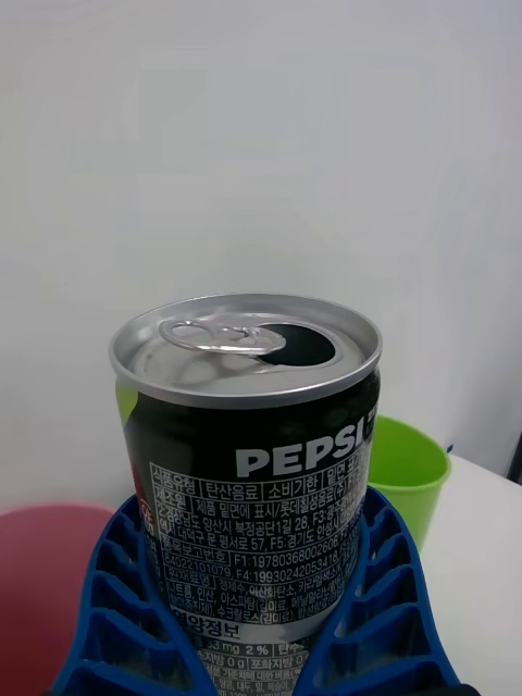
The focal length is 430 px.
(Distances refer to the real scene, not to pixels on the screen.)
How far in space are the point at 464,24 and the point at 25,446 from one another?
0.64m

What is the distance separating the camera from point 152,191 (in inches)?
12.17

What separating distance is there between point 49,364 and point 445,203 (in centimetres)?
54.6

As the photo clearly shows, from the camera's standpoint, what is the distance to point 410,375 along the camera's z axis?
68.8 cm

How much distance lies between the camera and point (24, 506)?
300 mm

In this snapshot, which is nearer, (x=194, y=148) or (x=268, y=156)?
(x=194, y=148)

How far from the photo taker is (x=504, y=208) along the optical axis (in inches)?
28.65

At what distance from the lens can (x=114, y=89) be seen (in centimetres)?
27.2

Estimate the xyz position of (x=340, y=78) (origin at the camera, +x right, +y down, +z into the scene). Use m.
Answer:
(0.076, -0.254, 0.396)

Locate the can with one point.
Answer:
[250, 457]

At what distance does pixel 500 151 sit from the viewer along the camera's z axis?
0.66 metres

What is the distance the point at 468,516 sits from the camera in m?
0.72

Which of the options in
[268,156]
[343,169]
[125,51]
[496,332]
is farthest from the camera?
[496,332]

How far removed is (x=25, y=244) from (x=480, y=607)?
0.64m

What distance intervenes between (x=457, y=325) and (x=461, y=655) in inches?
19.33

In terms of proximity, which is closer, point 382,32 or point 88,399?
point 88,399

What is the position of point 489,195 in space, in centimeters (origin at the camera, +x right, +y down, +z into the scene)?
(36.9, -24.8, 67.8)

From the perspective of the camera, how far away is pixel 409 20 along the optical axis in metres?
0.43
